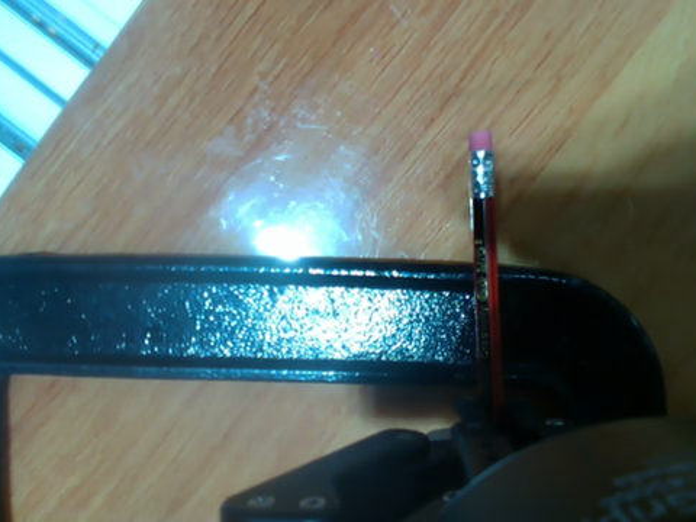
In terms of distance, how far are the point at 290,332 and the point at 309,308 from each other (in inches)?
0.47

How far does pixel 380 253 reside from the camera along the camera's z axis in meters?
0.26

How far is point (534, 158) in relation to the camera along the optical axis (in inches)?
9.92

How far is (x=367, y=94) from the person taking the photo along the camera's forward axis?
0.835 feet

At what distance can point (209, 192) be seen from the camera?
261 millimetres

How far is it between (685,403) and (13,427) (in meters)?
0.27

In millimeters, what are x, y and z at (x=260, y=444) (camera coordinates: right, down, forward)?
(-35, 74, 268)

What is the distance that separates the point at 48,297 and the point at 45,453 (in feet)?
0.22

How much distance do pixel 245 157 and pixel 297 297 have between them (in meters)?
0.06

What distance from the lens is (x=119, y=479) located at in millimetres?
272

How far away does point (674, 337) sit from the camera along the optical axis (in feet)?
0.83

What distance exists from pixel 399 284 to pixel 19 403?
16.2 centimetres

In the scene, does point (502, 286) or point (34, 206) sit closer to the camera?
point (502, 286)

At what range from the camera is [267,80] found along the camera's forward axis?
257mm

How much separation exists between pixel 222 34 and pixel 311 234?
0.08 meters

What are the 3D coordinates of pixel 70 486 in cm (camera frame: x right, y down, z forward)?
(-11.3, 9.2, 27.4)

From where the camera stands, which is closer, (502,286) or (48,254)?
(502,286)

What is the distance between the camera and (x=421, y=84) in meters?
0.25

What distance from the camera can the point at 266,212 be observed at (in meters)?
0.26

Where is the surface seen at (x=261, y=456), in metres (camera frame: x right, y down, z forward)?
(-0.035, 0.079, 0.268)
